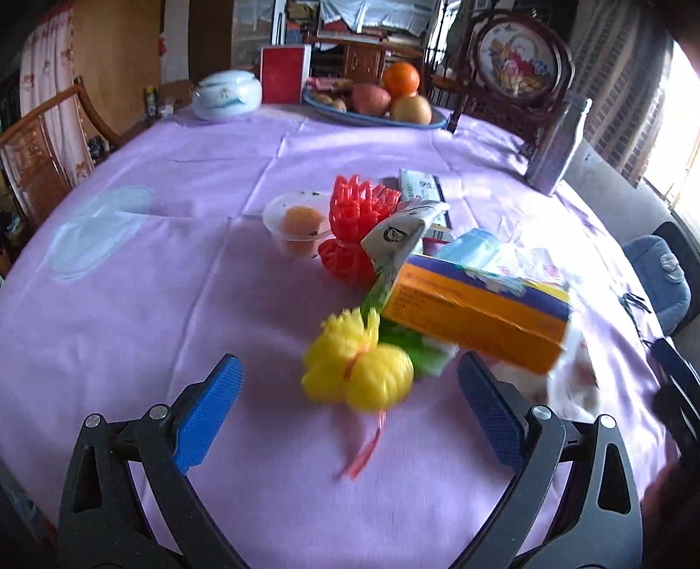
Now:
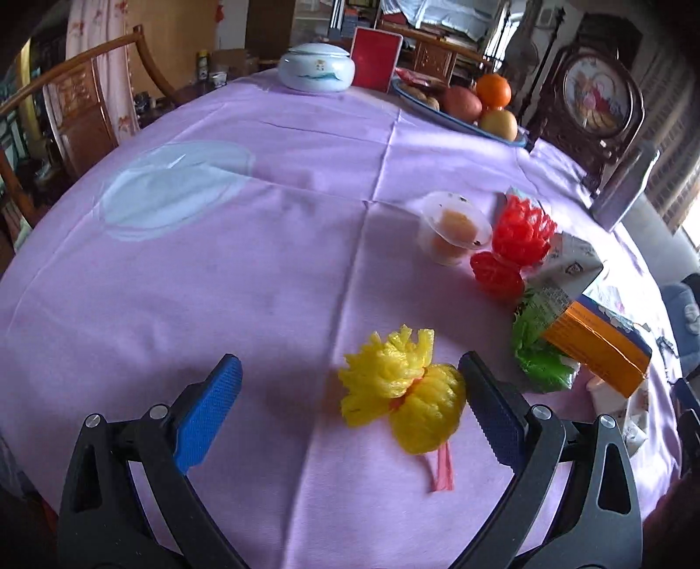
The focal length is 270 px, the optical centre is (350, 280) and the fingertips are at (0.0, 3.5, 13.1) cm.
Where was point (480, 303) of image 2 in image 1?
[335, 290]
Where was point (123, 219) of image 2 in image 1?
[64, 264]
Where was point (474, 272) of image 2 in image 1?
[322, 261]
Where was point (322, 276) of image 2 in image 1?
[185, 289]
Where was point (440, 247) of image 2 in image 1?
[288, 244]
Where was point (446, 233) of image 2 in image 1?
[287, 230]
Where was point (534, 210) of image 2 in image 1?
[363, 184]
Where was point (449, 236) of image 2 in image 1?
[291, 232]
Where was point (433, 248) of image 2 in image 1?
[285, 246]
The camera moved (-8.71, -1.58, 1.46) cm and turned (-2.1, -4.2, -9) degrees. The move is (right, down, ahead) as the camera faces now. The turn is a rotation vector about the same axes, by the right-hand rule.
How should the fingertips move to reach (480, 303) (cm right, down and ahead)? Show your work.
Same point in image 1: (335, 290)
Lens distortion: too large to triangulate
Depth ≈ 16.7 cm
Right of the camera ≈ 8.7 cm
Down from the camera ≈ 1.5 cm
Offset = (right, down, depth) - fingertips = (8.7, 1.5, 16.7) - (0.0, 3.5, 13.1) = (8.7, -2.0, 3.6) cm
Between the fingers? no
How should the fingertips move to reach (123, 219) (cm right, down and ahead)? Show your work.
Same point in image 1: (64, 264)
Lens distortion: too large to triangulate
Depth ≈ 15.1 cm
Right of the camera ≈ -17.9 cm
Down from the camera ≈ -4.8 cm
Offset = (right, down, depth) - fingertips = (-17.9, -4.8, 15.1) - (0.0, 3.5, 13.1) = (-17.9, -8.3, 2.0) cm
Between the fingers? no
